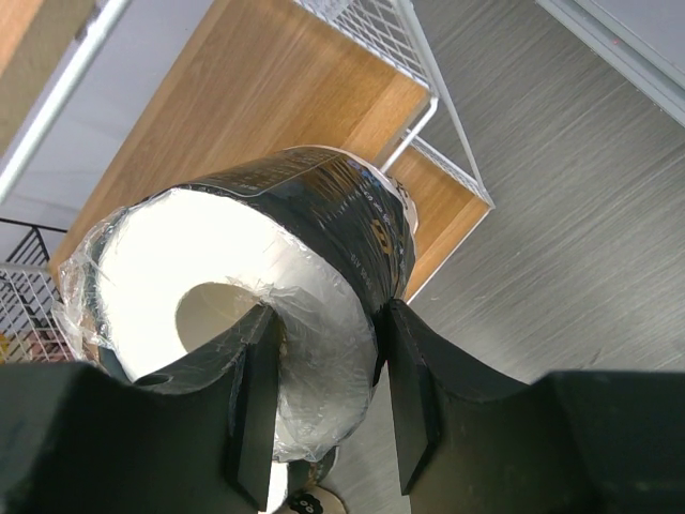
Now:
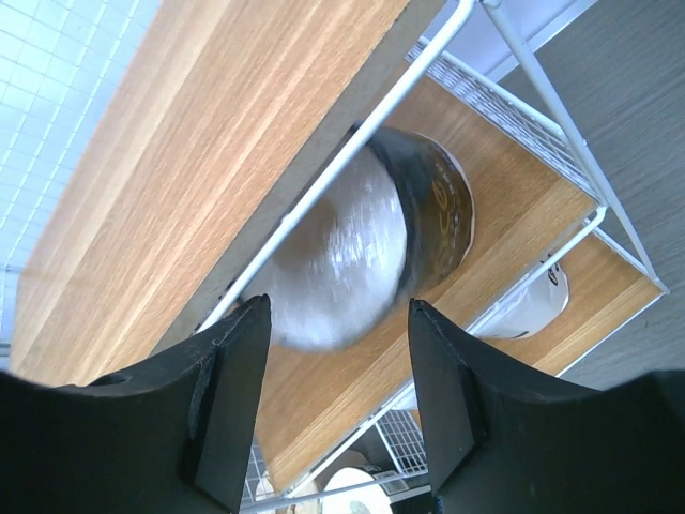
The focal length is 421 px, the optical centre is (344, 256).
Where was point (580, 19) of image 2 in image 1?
out of view
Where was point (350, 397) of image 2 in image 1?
hidden
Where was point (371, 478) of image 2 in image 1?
hidden
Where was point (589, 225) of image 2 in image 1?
[425, 116]
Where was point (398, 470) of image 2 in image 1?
hidden
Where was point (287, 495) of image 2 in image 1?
hidden
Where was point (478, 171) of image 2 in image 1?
[324, 78]
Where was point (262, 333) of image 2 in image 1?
on the gripper
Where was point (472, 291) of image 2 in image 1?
hidden
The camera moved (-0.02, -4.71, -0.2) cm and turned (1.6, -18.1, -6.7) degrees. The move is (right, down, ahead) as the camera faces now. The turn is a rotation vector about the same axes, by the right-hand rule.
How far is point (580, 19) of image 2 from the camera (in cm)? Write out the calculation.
In image 1: out of view, so can't triangulate
Depth by eye ≈ 48.9 cm
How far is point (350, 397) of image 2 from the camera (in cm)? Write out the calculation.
In image 1: hidden, so can't triangulate
Depth by eye ≈ 27.9 cm
